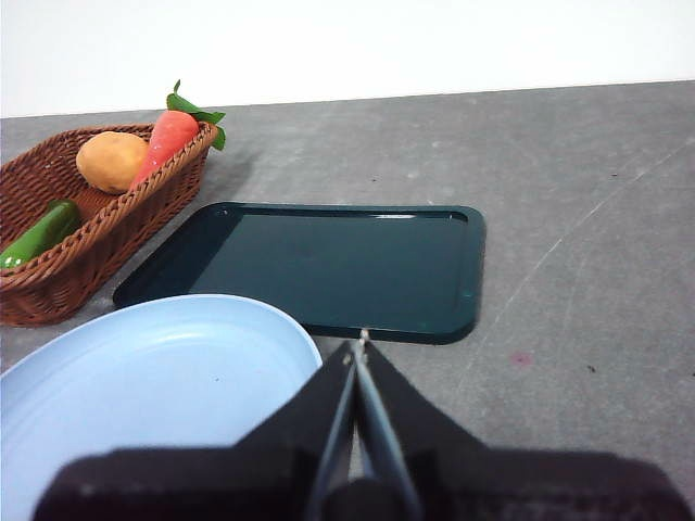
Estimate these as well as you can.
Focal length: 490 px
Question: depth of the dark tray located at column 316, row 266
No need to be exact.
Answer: around 38 centimetres

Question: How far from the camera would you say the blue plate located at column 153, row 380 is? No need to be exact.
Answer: around 30 centimetres

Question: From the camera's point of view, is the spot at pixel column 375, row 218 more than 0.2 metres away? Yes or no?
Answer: yes

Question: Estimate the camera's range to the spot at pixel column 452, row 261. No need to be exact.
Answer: around 36 centimetres

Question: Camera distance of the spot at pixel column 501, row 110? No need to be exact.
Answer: around 64 centimetres

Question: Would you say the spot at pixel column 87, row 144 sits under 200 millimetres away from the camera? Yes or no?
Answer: no

